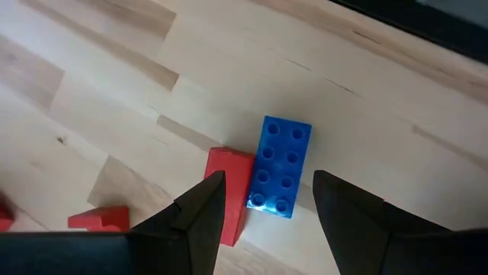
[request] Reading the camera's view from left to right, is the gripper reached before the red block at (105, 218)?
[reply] no
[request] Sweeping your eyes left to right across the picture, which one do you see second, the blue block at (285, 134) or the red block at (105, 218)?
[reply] the blue block
